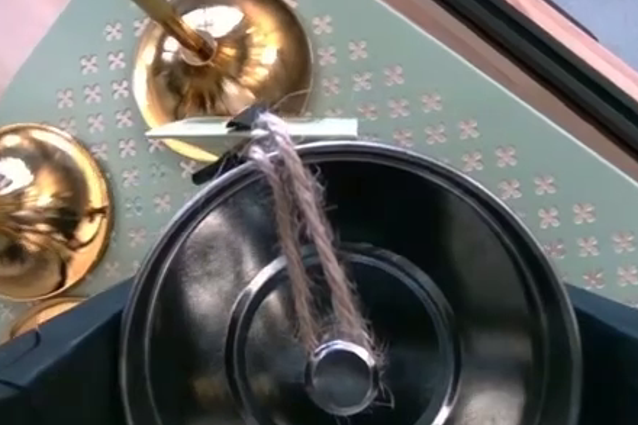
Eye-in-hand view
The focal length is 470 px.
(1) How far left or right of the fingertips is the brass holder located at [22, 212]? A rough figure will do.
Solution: 4 inches left, approximately.
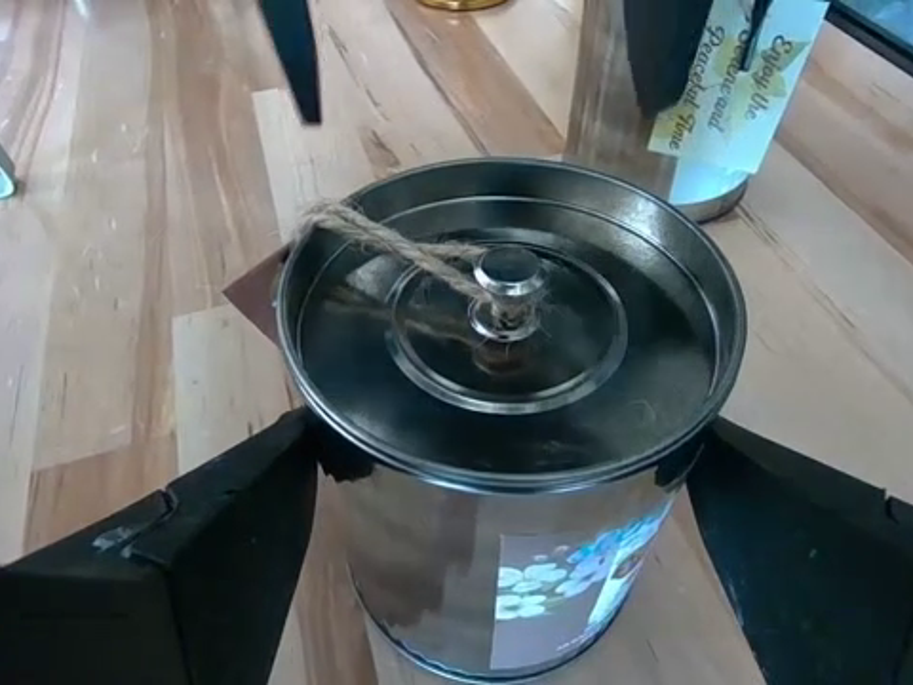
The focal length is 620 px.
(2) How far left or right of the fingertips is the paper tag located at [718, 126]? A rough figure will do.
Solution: 3 inches right, approximately.
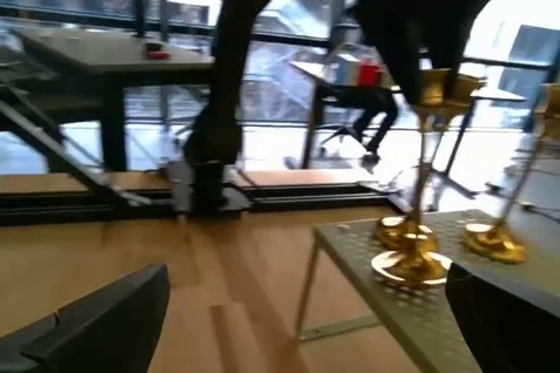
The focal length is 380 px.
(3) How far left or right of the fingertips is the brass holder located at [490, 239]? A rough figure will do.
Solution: 8 inches right, approximately.
